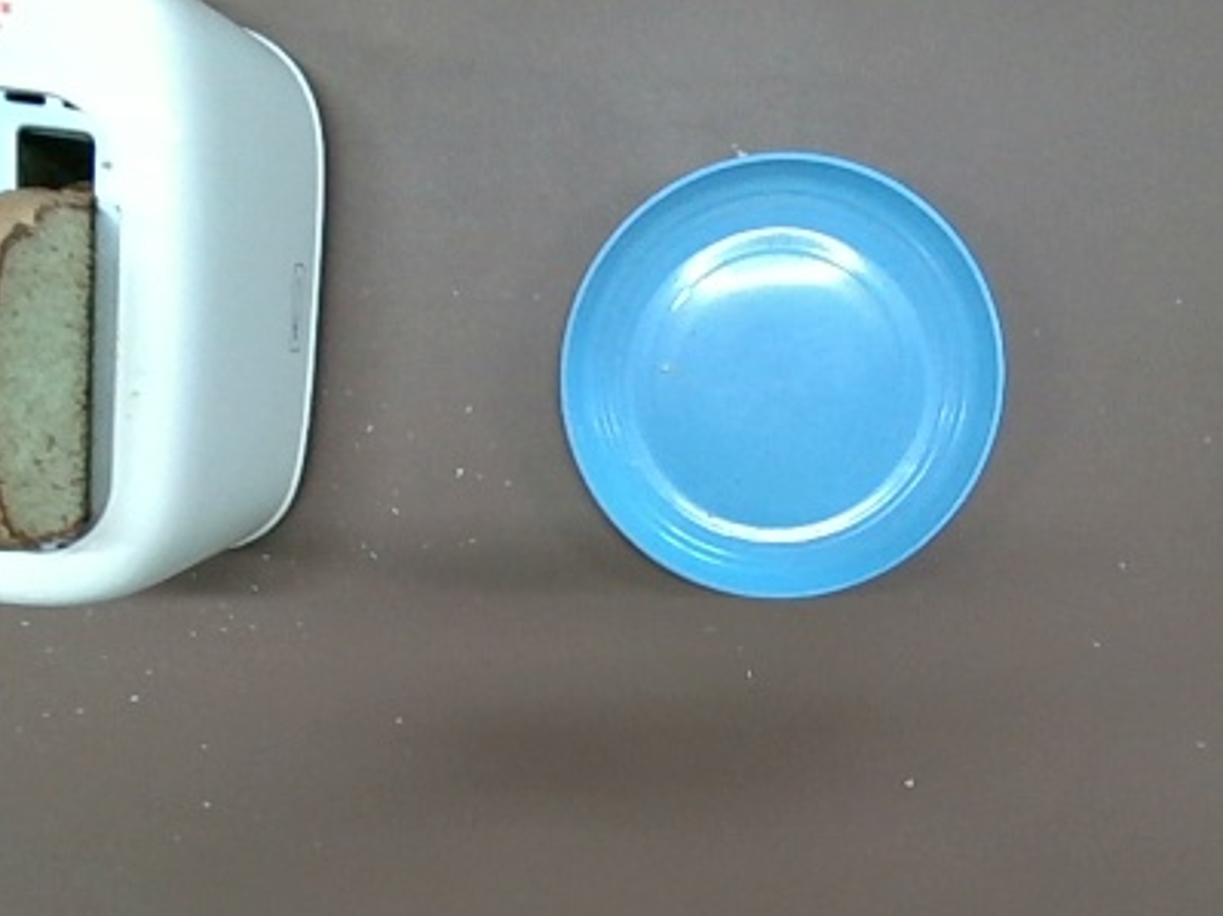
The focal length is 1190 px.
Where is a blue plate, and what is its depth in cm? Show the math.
Pixel: (780, 378)
Edges: (562, 375), (1003, 375)
Size in the image = 1003 - 562 = 441 px
Physical size ~ 19.7 cm
Depth = focal length * physical size / size in the image = 1190 * 19.7 / 441 = 53.2 cm
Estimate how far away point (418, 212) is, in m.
0.54
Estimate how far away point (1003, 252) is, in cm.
54.3
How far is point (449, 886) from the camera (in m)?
0.61
